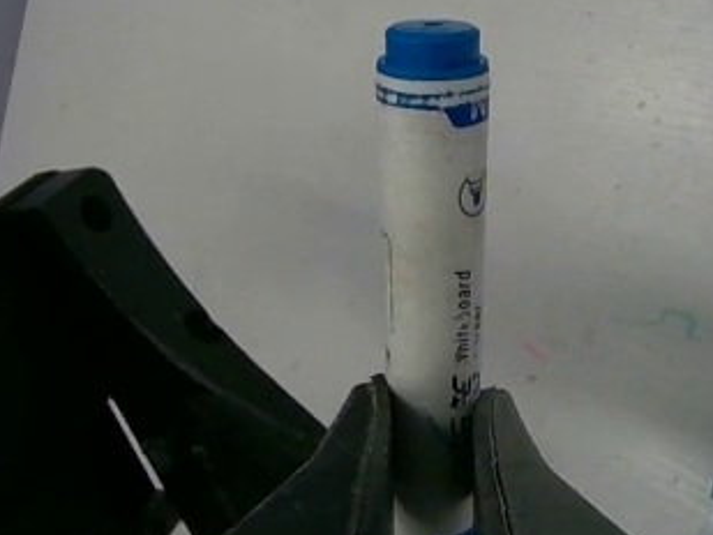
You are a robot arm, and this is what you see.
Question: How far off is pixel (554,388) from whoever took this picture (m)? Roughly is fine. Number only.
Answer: 0.34

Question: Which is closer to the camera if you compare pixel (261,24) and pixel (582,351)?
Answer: pixel (582,351)

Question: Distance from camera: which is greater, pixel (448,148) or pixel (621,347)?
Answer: pixel (621,347)

